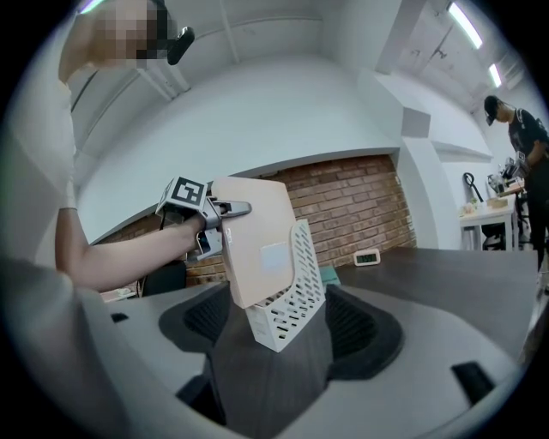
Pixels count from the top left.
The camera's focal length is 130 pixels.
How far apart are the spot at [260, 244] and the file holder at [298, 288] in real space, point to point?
166 mm
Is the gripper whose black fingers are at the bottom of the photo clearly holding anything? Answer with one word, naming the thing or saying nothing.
Nothing
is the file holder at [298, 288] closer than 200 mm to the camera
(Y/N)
N
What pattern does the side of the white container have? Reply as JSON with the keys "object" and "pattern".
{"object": "white container", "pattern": "rows of small holes"}
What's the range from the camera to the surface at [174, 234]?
200 mm
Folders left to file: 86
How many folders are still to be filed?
86 folders
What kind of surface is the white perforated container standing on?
A dark tabletop
